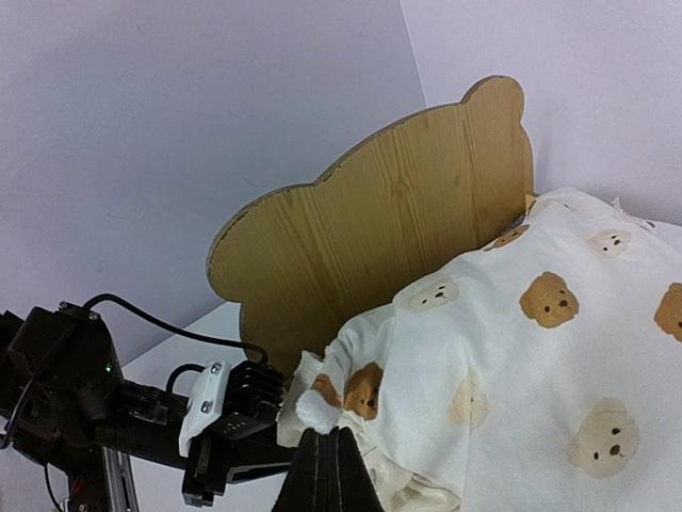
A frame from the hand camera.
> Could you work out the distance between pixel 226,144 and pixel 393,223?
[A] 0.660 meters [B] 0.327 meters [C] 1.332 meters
B
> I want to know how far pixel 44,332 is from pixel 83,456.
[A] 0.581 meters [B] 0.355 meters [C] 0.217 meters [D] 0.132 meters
B
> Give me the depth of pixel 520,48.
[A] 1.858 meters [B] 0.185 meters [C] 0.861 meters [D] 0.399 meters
D
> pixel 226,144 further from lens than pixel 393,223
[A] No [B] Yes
B
